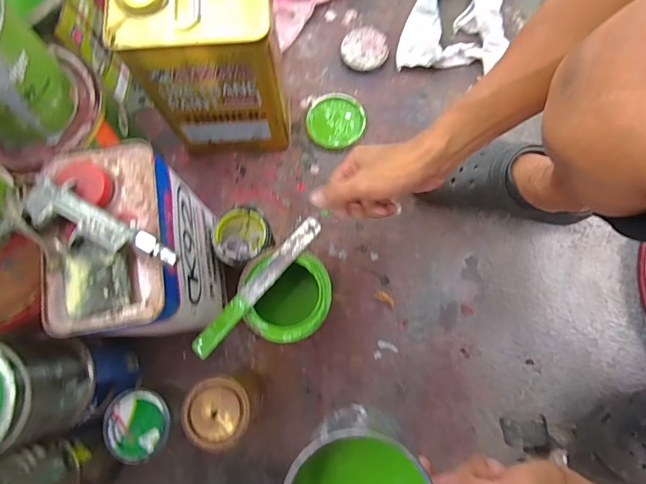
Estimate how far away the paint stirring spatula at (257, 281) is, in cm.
46.7
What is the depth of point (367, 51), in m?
0.672
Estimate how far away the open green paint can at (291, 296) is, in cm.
52.9
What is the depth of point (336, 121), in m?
0.638
